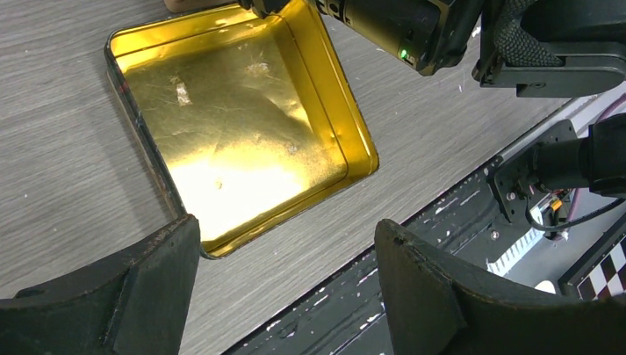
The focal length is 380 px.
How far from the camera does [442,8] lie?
6.70 inches

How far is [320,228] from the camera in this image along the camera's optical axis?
0.361 meters

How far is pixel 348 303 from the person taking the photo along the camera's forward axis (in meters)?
0.367

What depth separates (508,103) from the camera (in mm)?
515

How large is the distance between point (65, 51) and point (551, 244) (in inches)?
23.59

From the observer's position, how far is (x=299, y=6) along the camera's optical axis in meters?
0.331

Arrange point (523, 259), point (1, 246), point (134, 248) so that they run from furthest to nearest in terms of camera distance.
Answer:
point (523, 259)
point (1, 246)
point (134, 248)

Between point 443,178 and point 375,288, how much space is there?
6.03 inches

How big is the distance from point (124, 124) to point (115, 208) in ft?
0.214

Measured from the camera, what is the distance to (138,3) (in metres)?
0.297

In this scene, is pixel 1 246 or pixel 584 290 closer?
pixel 1 246

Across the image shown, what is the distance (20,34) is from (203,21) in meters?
0.129

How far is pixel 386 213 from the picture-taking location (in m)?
0.400

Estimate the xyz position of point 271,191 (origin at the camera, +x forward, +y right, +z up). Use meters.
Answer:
(0.337, -0.037, -0.013)

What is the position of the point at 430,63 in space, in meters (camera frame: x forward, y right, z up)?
(0.193, 0.059, 0.057)

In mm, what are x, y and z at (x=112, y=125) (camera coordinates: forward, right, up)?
(281, -153, 40)

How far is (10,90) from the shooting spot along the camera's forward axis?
0.823ft

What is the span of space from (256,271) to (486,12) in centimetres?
25.1

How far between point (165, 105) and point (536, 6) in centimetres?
25.2

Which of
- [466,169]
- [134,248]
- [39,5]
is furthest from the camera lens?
[466,169]

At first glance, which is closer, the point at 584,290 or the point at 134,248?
the point at 134,248

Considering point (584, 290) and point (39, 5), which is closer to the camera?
point (39, 5)

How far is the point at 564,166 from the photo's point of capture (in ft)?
1.565
